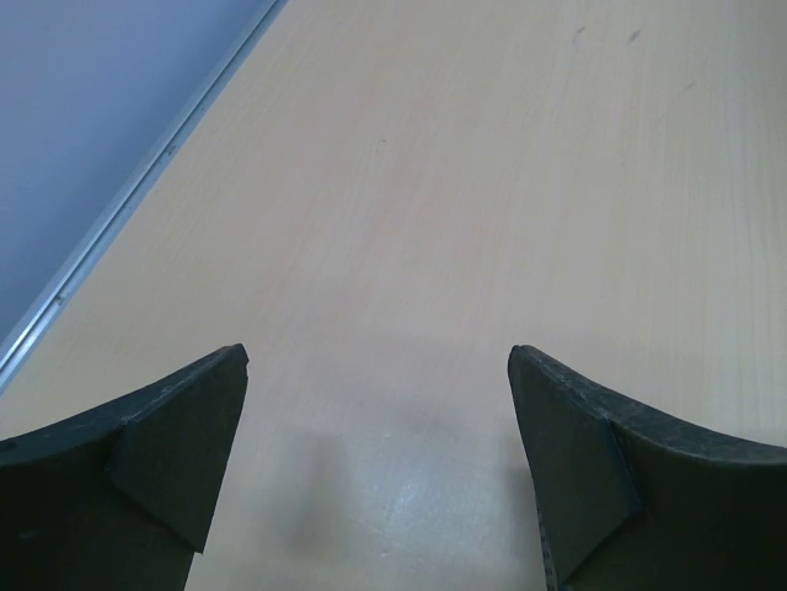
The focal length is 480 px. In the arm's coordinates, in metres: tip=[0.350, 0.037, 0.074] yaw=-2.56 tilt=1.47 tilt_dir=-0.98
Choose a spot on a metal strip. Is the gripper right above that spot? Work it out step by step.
Metal strip: at (15, 350)
Spot straight below the gripper: (399, 417)
Gap right in the picture ≈ -0.211 m
Gap up in the picture ≈ 0.052 m
Picture right, in the arm's axes = (cos(yaw), sin(yaw)) = (cos(-2.56), sin(-2.56)) = (-0.836, -0.549)
Picture up, in the arm's axes = (-sin(yaw), cos(yaw)) = (0.549, -0.836)
Move = gap right × picture right + gap up × picture up = -0.211 × (-0.836, -0.549) + 0.052 × (0.549, -0.836) = (0.205, 0.072) m
Goal = tip + move = (0.350, 0.037) + (0.205, 0.072) = (0.555, 0.109) m
Length of the move = √(0.205² + 0.072²) = 0.217 m
Lined up (within 0.02 m)? 0.217 ≥ 0.02, so no
